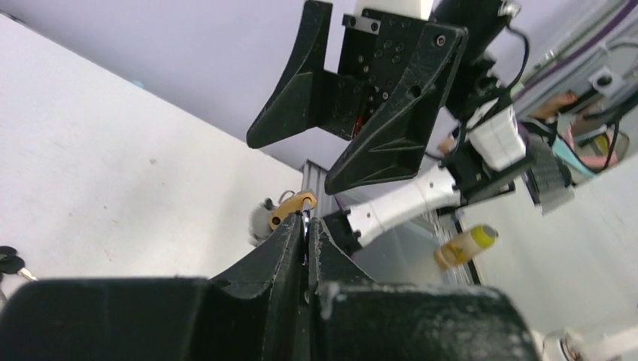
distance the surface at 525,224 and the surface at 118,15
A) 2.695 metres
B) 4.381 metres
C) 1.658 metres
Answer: A) 2.695 metres
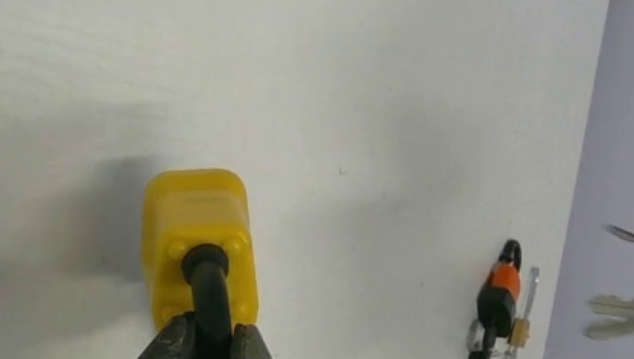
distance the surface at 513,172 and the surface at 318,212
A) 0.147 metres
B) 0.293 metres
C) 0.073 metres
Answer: B) 0.293 metres
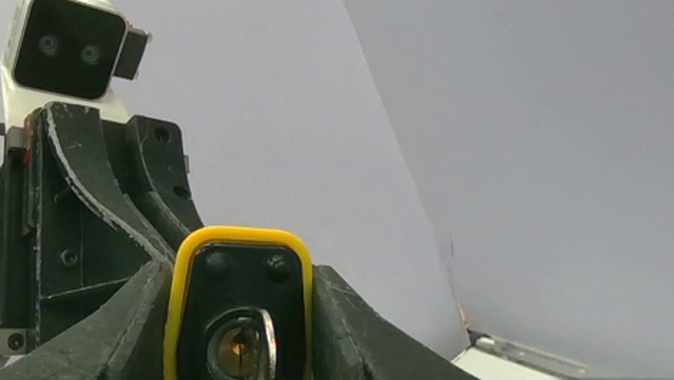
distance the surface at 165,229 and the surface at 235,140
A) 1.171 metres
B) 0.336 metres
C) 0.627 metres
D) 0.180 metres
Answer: C) 0.627 metres
